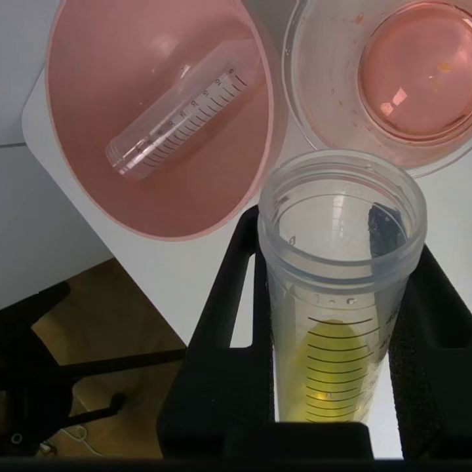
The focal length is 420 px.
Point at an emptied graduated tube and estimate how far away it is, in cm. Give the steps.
Location: (179, 107)
Opposite edges: (169, 89), (201, 126)
Span in pixels = sqrt((201 - 169)^2 + (126 - 89)^2) = 49 px
Physical span: about 2.9 cm
Depth = focal length * physical span / span in pixels = 420 * 2.9 / 49 = 24.9 cm
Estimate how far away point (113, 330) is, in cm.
172.9
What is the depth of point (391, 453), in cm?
32.2
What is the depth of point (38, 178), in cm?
47.2
